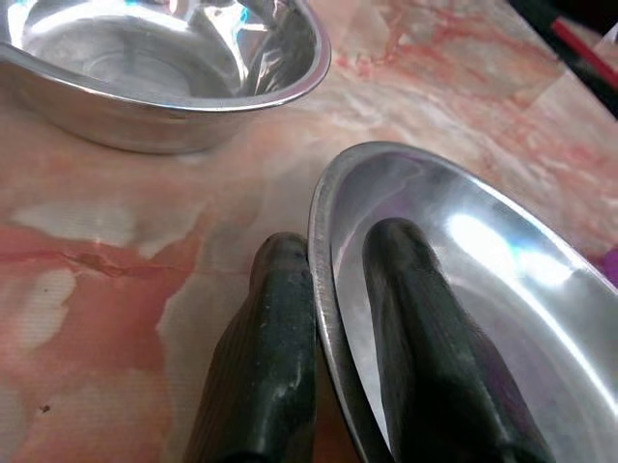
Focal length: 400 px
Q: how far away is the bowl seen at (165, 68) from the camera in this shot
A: 177mm
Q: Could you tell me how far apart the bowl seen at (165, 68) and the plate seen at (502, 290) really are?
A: 188mm
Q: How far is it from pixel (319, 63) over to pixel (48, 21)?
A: 109mm
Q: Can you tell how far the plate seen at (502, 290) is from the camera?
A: 187mm
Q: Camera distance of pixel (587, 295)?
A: 181mm
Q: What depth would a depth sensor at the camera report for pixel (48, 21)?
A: 156mm
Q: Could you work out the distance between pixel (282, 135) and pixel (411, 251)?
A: 128mm
